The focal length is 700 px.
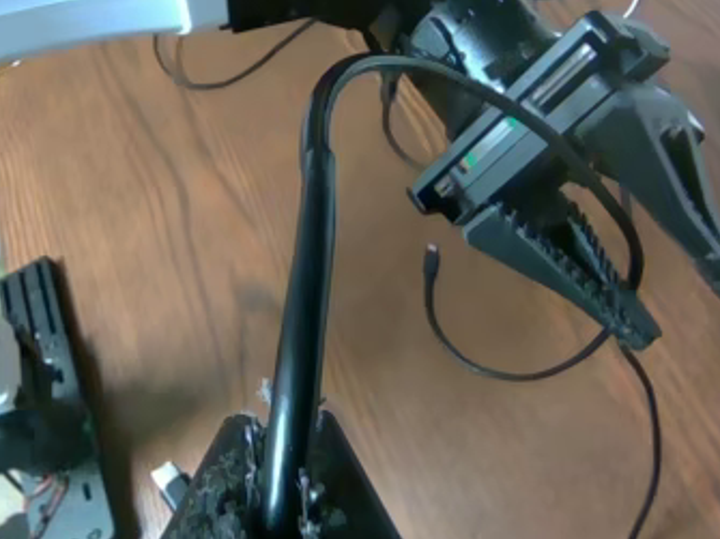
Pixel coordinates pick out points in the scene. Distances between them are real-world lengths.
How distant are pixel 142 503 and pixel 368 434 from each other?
195 mm

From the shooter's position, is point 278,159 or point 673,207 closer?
point 673,207

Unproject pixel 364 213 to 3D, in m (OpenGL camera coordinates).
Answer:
(0.002, 0.053, -0.663)

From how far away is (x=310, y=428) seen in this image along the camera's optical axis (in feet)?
0.278

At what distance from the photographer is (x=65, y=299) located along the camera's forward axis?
67.9 centimetres

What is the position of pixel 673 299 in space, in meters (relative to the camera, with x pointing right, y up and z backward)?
(0.239, -0.022, -0.575)

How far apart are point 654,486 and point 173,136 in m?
0.562

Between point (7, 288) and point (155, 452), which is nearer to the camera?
point (155, 452)

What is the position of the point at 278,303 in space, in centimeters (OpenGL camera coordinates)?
(-7.6, -3.1, -63.4)

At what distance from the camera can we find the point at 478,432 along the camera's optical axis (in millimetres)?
552

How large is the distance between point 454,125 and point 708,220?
97mm

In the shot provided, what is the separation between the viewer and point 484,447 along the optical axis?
54.5 cm

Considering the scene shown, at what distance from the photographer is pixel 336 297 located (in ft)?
2.053

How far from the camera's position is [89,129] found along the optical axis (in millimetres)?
789

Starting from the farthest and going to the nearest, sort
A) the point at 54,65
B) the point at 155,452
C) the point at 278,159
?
the point at 54,65 → the point at 278,159 → the point at 155,452

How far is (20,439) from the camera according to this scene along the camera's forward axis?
474 millimetres

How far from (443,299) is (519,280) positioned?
2.50 inches

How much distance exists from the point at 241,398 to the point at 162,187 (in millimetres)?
260

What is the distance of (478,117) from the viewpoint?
10.88 inches

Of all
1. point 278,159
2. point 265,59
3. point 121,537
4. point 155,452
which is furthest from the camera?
point 265,59

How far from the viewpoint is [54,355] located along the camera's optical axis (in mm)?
618

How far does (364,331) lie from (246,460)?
523 millimetres

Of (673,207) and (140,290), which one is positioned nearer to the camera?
(673,207)
